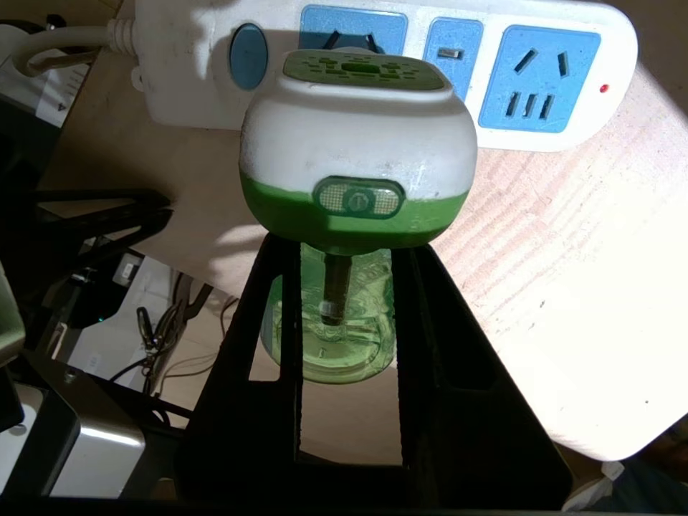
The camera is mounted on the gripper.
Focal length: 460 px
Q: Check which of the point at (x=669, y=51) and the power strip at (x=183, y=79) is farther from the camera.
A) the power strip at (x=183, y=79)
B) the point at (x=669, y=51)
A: B
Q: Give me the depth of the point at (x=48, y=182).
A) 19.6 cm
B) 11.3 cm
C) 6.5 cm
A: A
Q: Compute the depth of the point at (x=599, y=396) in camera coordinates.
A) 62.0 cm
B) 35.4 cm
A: B
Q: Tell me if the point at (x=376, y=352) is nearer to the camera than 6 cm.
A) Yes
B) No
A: B
